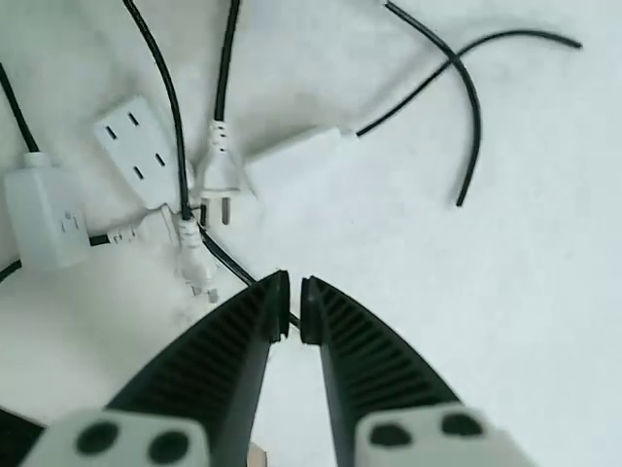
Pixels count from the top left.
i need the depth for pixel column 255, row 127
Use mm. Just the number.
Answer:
226
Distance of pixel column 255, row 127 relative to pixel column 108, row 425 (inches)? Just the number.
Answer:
7
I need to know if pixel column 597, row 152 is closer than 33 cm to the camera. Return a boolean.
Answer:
True
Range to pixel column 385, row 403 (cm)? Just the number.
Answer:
8
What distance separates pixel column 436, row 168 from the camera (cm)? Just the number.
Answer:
24
